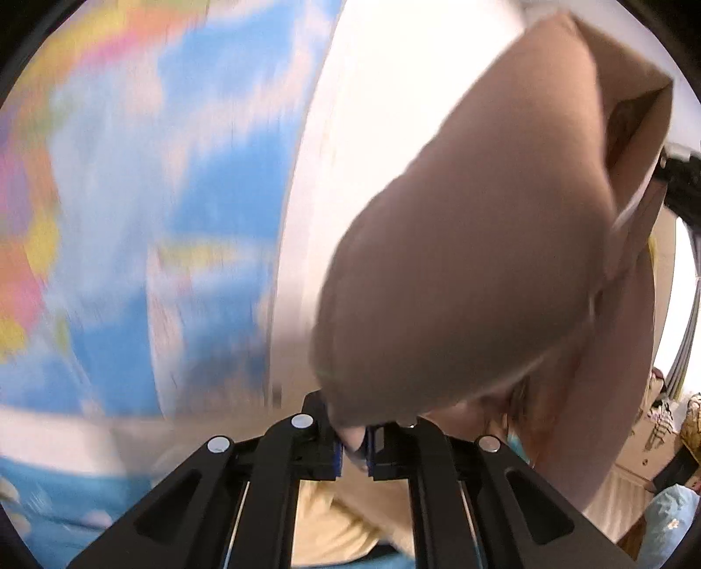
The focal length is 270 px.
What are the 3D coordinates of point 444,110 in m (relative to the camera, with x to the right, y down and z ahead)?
(0.138, -0.282, 0.315)

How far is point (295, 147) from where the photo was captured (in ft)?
0.779

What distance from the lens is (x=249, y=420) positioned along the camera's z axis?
0.932ft

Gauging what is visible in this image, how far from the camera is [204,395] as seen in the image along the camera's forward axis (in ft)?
0.824

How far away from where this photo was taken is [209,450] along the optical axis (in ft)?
0.198

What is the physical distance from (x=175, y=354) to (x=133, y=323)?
0.177 ft

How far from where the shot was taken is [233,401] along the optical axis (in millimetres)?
271

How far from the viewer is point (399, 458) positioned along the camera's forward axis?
6.7 centimetres

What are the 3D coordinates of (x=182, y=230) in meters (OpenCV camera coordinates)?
(-0.151, -0.064, 0.205)

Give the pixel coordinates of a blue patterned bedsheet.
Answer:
[44, 504]

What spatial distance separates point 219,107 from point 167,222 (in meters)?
0.116

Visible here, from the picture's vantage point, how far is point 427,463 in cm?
5.9

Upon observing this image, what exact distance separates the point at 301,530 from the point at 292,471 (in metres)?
0.195

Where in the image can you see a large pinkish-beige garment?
(460, 263)

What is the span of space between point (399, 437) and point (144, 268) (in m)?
0.244

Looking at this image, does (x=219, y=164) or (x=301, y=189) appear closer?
(x=219, y=164)

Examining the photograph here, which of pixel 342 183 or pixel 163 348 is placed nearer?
pixel 163 348

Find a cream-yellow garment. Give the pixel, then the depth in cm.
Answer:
[324, 525], 18.1 cm

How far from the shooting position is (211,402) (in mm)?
257

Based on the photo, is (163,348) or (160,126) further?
(163,348)
